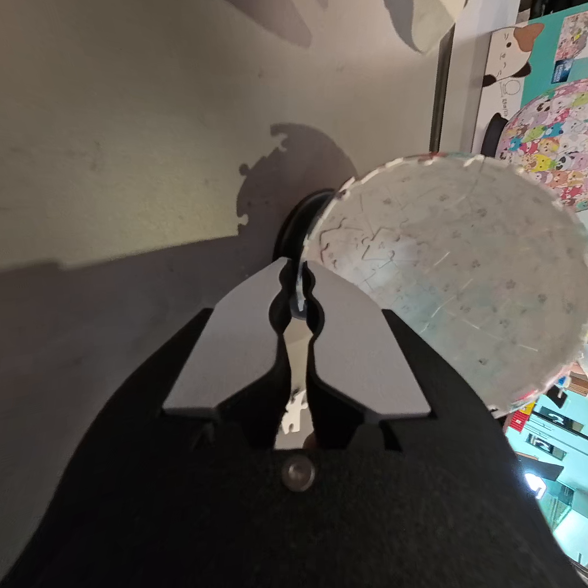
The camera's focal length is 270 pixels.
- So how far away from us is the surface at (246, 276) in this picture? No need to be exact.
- 15 cm or so.
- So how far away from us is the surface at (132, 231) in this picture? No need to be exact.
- 11 cm or so.
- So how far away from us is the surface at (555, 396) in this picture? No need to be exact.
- 342 cm or so.
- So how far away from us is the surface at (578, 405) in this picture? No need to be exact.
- 468 cm or so.
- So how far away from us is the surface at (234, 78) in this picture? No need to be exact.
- 11 cm or so.
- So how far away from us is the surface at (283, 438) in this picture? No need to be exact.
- 22 cm or so.
